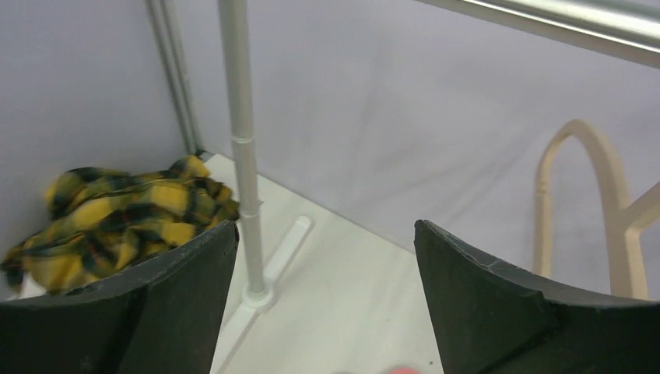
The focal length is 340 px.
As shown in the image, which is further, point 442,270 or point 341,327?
point 341,327

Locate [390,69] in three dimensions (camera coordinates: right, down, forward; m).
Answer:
(0.088, -0.168, 0.476)

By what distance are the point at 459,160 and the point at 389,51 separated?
0.19m

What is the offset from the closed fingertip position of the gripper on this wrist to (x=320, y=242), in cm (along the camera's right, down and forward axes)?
(-1.5, 9.3, 53.1)

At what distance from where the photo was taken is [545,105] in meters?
0.41

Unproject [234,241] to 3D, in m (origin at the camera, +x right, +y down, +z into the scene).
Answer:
(-0.041, 0.023, 0.146)

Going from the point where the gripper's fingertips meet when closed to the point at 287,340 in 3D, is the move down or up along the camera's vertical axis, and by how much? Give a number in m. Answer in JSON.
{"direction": "down", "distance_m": 0.233}

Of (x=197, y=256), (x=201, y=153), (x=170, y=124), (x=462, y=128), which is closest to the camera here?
(x=197, y=256)

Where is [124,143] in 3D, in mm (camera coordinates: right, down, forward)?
(-408, -89, 667)

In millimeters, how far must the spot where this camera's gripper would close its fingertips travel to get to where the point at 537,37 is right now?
369

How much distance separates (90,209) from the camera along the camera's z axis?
535 mm

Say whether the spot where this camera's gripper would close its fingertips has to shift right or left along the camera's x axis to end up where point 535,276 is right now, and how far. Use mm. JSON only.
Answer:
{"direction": "right", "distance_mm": 54}

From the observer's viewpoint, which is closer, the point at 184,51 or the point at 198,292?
the point at 198,292

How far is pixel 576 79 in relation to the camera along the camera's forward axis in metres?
0.38

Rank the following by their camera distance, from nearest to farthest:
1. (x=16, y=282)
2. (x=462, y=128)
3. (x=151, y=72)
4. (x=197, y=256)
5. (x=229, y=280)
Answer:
(x=197, y=256) < (x=229, y=280) < (x=462, y=128) < (x=16, y=282) < (x=151, y=72)

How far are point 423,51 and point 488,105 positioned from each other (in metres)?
0.11

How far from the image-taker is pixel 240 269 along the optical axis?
0.62m

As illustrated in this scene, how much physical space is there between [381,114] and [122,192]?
17.23 inches

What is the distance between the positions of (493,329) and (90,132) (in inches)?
27.74

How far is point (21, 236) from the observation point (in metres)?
0.57

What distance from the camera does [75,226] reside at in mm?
523

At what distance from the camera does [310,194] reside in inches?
29.14

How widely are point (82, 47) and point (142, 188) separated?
0.766 feet

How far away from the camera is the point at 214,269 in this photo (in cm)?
12.0

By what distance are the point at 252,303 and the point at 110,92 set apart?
17.56 inches

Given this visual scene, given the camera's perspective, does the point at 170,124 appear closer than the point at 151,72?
No

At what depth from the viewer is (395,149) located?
0.56m
